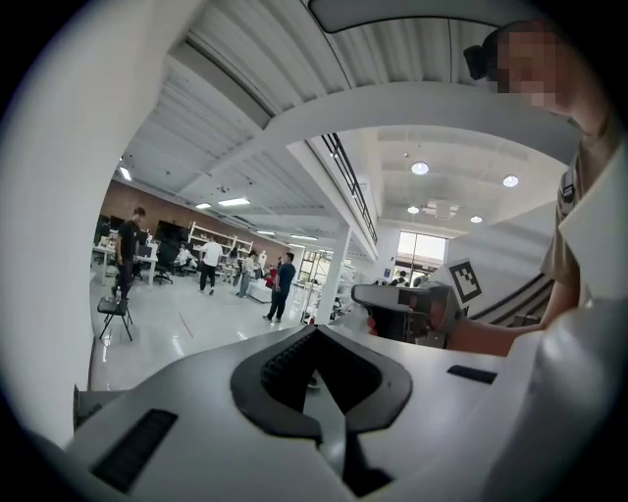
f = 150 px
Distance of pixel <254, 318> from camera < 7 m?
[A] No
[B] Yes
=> B
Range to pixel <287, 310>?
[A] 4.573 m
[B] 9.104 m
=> A
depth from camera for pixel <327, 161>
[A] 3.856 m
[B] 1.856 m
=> B
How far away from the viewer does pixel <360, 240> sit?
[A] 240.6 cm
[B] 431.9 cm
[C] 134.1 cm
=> B
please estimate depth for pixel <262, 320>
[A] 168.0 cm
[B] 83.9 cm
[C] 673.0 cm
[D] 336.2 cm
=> D
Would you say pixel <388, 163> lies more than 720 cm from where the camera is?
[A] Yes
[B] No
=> B
